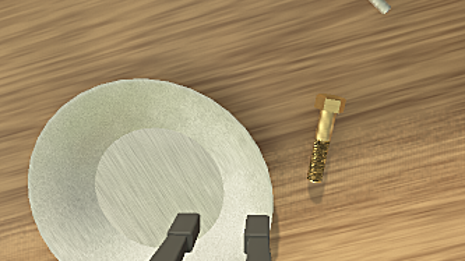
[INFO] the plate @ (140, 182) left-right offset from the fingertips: 8 cm left.
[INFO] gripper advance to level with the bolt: 11 cm.
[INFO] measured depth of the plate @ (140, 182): 27 cm.
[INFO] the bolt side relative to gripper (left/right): Right.
